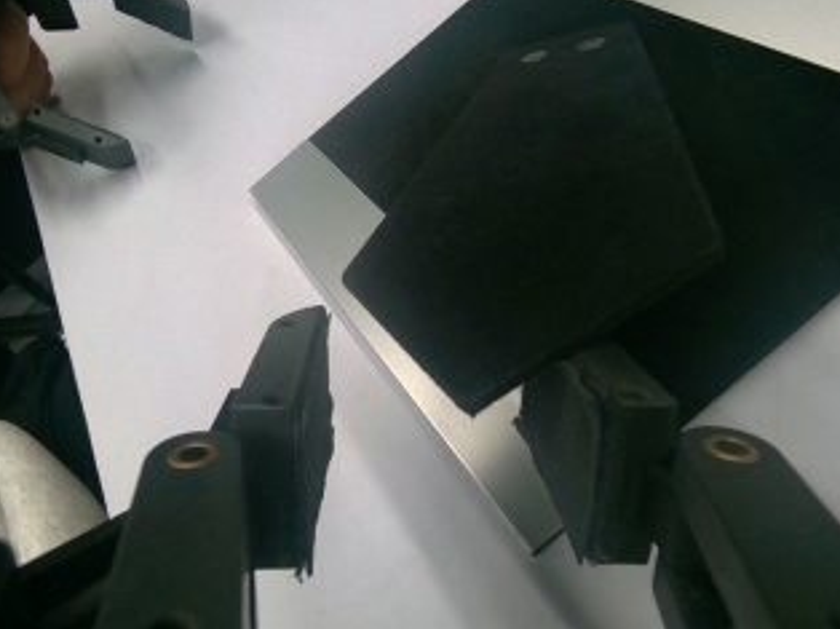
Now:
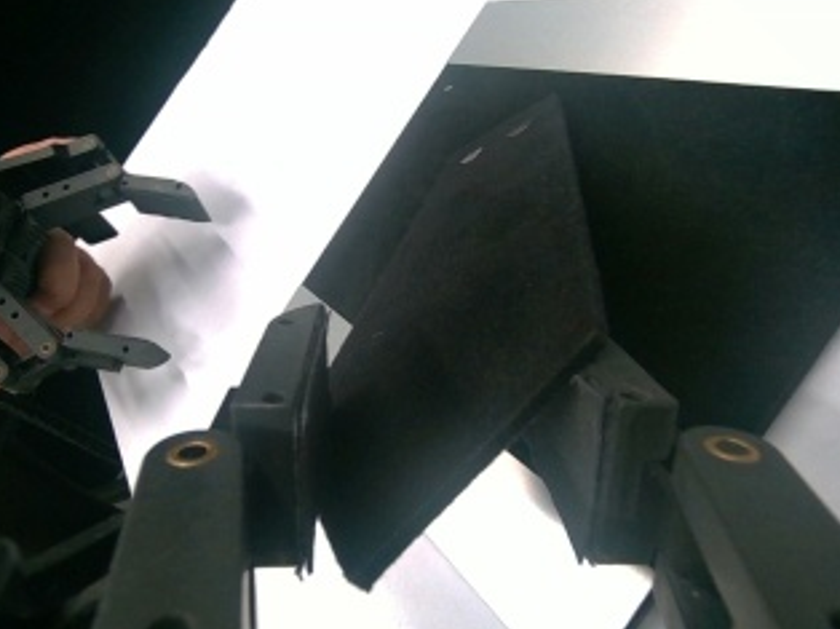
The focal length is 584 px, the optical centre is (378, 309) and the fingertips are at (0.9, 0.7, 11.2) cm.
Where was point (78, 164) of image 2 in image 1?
out of view
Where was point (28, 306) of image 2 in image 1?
out of view
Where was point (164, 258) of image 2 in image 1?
[119, 66]
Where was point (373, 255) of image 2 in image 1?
[398, 130]
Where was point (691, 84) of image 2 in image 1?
[767, 50]
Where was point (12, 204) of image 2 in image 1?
out of view
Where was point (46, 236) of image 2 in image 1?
[1, 5]
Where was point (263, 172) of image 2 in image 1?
[258, 2]
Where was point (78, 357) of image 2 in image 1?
[40, 138]
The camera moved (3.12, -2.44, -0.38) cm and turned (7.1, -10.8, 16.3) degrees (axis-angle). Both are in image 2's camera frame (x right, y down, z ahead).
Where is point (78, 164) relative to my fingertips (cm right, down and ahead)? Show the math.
In image 1: out of view, so can't triangulate
Estimated depth: about 28.4 cm
Right of the camera = (x - centre x) * depth / focal length = (78 - 378) * 28.4 / 584 = -14.6 cm
Down from the camera = (y - centre y) * depth / focal length = (164 - 309) * 28.4 / 584 = -7.1 cm
From the fingertips = (right, down, depth) - fingertips = (-14.6, -7.1, 28.4) - (0.9, 0.7, 11.2) = (-15.5, -7.8, 17.2) cm
Would closing now pinch that exact spot? no
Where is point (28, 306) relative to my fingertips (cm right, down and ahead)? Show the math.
In image 1: out of view, so can't triangulate
Estimated depth: about 25.9 cm
Right of the camera: about -15.7 cm
Down from the camera: about -0.2 cm
From the fingertips = (right, down, depth) - fingertips = (-15.7, -0.2, 25.9) - (0.9, 0.7, 11.2) = (-16.6, -0.9, 14.7) cm
Would closing now pinch that exact spot? no
